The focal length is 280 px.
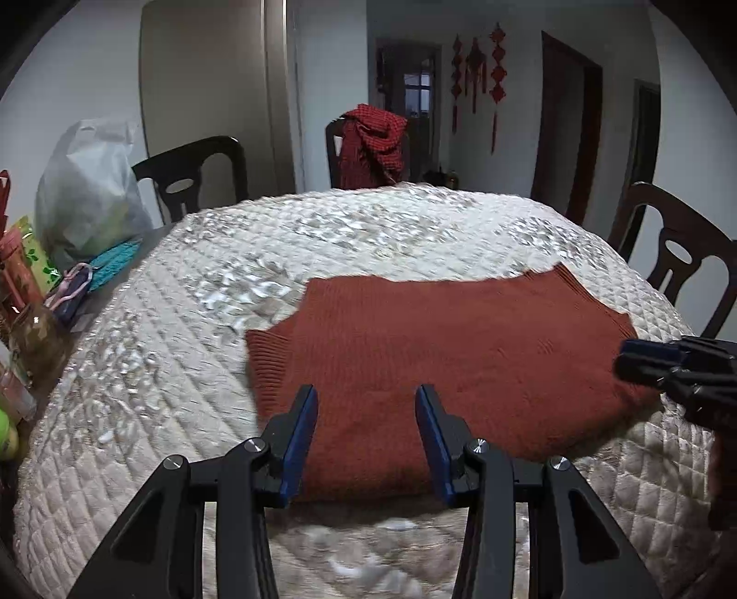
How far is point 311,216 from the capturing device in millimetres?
466

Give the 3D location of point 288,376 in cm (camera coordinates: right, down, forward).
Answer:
(-5.1, 4.1, 18.4)

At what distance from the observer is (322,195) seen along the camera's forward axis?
22.33 inches

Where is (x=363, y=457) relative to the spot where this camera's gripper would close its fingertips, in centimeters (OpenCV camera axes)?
(0.0, 4.0, 0.6)

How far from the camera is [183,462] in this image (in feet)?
0.21

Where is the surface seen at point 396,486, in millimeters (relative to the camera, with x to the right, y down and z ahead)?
(17, 88, 127)

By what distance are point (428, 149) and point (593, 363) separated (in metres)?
3.86

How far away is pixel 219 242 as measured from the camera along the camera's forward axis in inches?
15.97

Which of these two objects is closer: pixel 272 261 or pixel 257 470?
pixel 257 470

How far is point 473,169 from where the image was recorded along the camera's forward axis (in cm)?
264.4

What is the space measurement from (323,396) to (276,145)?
1.05 m

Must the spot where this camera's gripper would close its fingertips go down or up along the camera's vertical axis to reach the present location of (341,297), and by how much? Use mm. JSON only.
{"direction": "up", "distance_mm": 52}

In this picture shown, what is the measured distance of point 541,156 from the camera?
1.86 meters

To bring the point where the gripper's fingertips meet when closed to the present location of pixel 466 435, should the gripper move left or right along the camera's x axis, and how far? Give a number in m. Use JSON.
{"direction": "right", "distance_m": 0.034}

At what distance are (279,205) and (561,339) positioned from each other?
533 millimetres

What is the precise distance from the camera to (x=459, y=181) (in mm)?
3009

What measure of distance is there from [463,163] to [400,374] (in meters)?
3.38

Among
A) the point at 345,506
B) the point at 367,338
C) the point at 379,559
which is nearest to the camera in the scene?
the point at 379,559

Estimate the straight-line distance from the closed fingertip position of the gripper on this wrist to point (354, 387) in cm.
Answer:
5.3

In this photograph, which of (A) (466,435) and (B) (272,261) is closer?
(A) (466,435)

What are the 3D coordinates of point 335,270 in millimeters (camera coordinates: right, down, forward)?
(-33, -53, 324)

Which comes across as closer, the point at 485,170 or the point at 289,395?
the point at 289,395

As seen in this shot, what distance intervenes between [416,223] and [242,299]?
0.29m

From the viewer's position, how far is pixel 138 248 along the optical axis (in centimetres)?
44.7

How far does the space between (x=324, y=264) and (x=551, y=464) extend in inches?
12.24

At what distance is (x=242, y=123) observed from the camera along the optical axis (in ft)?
2.66

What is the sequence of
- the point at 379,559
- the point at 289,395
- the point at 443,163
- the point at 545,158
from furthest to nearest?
the point at 443,163 > the point at 545,158 > the point at 289,395 > the point at 379,559
